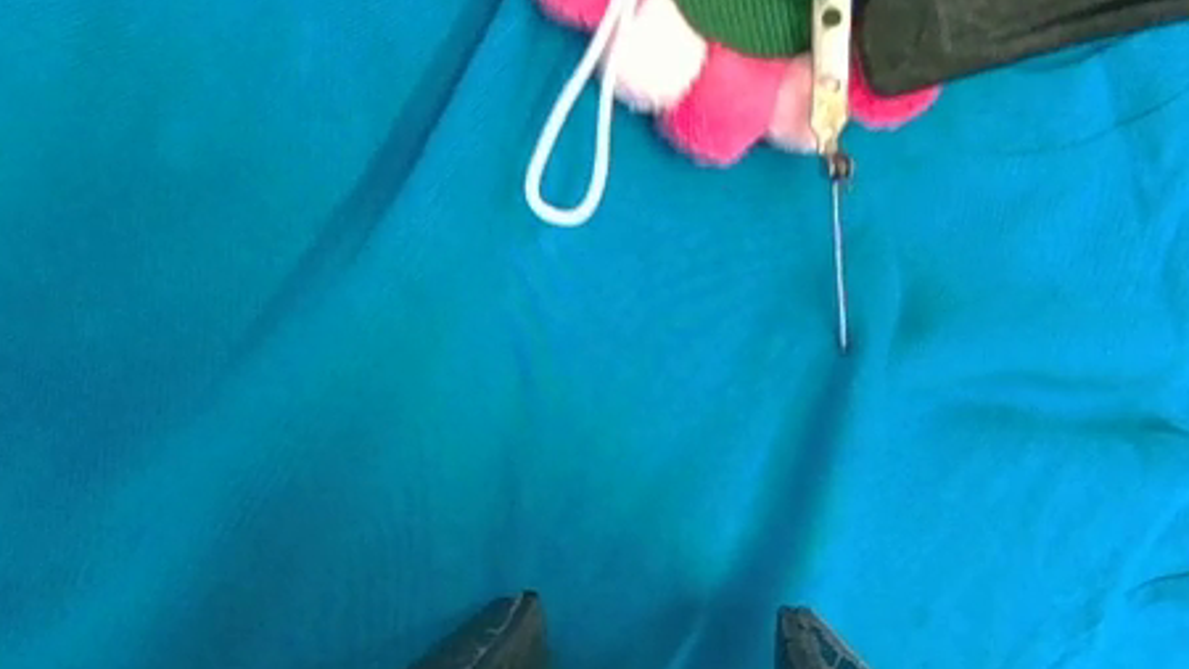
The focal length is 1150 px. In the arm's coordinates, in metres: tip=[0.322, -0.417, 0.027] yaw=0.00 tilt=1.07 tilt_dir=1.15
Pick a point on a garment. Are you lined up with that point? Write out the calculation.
Garment: at (120, 382)
Where the gripper would land, going straight down: (620, 621)
Error right in the image: about -0.063 m
Error up in the image: about 0.027 m
Image right, in the arm's axes = (cos(yaw), sin(yaw)) = (cos(0.00), sin(0.00)) = (1.000, 0.000)
Image up, in the arm's axes = (-sin(yaw), cos(yaw)) = (0.000, 1.000)
Move = error right * image right + error up * image up = -0.063 * (1.000, 0.000) + 0.027 * (0.000, 1.000) = (-0.063, 0.027) m
New position = tip + move = (0.322, -0.417) + (-0.063, 0.027) = (0.259, -0.390) m
Distance to move = sqrt((-0.063)^2 + 0.027^2) = 0.069 m
Lined up (within 0.02 m)? 0.069 >= 0.02, so no
